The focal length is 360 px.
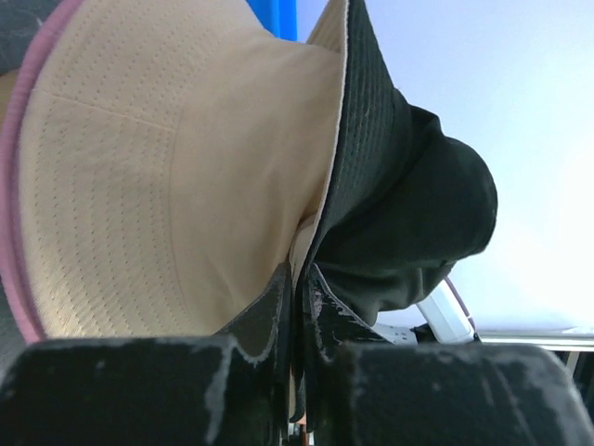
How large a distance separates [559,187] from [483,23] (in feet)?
1.278

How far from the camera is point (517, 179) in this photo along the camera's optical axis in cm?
79.6

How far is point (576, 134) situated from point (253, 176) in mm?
829

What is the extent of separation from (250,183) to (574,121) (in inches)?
32.39

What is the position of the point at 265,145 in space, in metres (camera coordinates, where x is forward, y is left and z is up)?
(0.193, 0.020, 0.041)

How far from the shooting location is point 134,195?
0.205 meters

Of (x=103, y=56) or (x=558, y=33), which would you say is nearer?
(x=103, y=56)

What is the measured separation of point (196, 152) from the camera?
0.684 ft

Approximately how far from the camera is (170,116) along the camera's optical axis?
21.1 cm

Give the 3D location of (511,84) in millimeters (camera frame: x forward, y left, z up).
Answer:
(721, -420, 278)

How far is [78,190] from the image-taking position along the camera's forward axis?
19.5 cm

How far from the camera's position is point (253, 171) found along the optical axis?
194 millimetres

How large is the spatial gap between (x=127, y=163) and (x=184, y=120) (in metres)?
0.041

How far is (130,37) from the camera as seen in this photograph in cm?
20.3

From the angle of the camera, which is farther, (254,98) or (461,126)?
(461,126)

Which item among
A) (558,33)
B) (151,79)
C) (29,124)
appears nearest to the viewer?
(29,124)

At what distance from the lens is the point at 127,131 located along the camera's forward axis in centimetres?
20.3
